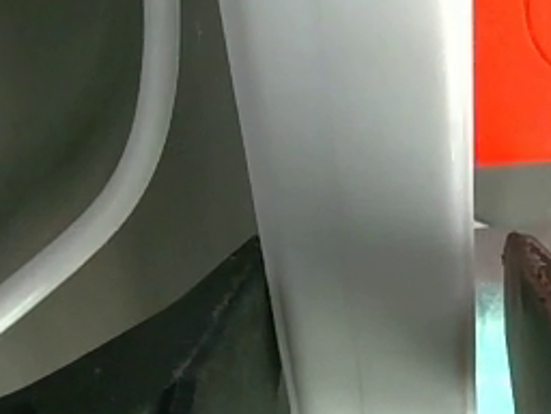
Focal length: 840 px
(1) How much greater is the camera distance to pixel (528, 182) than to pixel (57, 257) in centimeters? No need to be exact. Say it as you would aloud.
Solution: fifteen centimetres
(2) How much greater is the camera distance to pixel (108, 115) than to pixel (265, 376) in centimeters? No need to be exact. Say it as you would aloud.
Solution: four centimetres
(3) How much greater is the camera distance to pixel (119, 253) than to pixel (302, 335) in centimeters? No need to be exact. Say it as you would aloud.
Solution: seven centimetres
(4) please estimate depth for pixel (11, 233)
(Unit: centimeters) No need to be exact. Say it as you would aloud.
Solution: seventeen centimetres
